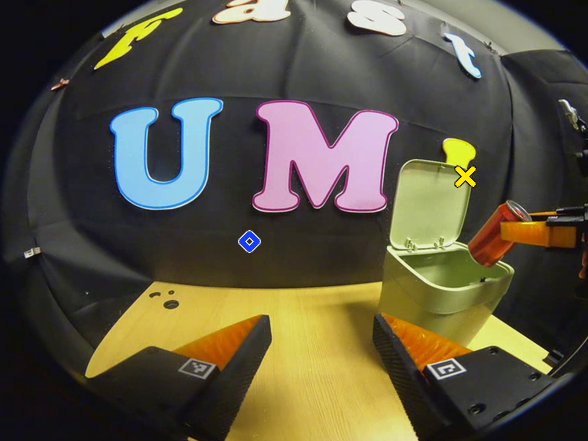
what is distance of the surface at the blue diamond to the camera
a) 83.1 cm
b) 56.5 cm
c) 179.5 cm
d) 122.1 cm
b
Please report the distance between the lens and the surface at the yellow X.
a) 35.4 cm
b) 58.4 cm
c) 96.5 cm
a
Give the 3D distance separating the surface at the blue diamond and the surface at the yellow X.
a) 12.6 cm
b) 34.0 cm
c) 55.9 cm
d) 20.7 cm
c
